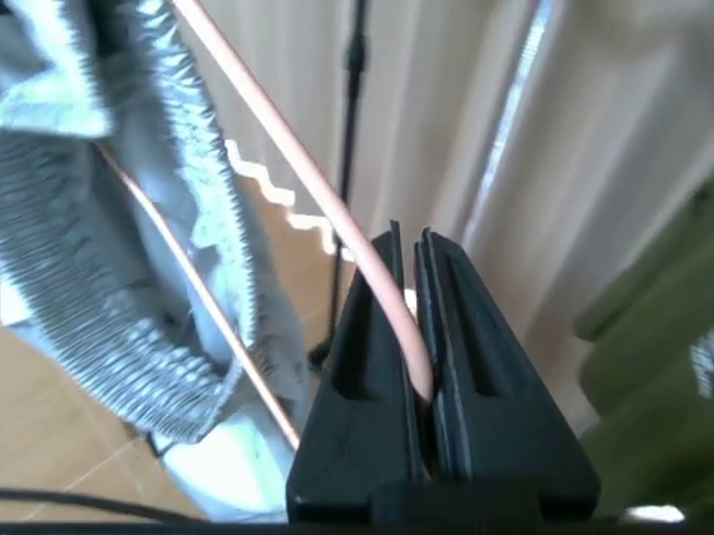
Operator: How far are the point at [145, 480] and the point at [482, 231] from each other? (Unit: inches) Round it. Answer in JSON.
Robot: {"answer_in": 36}
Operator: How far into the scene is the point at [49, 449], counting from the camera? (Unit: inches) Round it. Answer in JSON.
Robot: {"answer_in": 44}
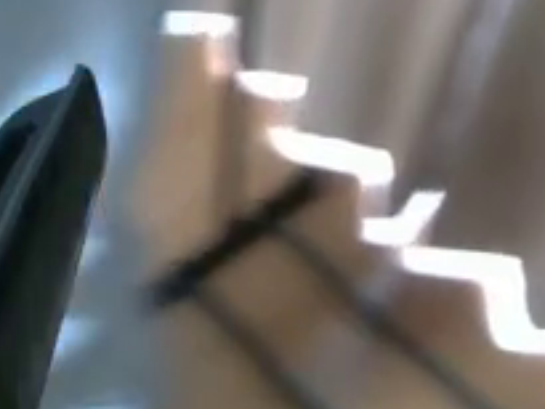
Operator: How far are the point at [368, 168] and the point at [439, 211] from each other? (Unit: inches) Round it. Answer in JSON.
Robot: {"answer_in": 5}
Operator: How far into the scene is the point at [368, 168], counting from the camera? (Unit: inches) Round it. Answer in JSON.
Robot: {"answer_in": 51}
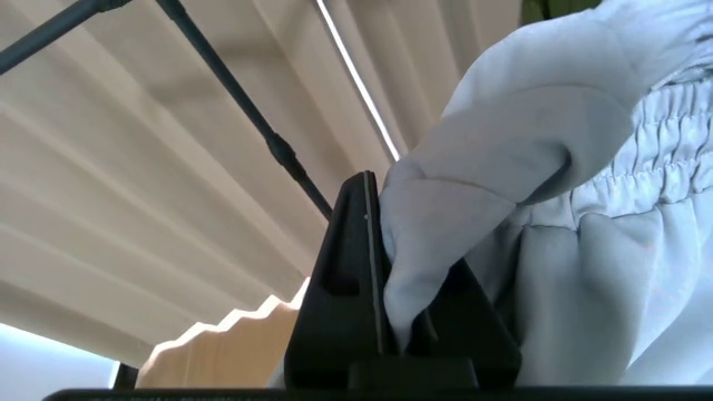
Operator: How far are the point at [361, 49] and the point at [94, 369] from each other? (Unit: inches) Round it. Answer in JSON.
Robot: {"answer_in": 63}
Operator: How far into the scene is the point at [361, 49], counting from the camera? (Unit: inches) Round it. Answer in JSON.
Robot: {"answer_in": 29}
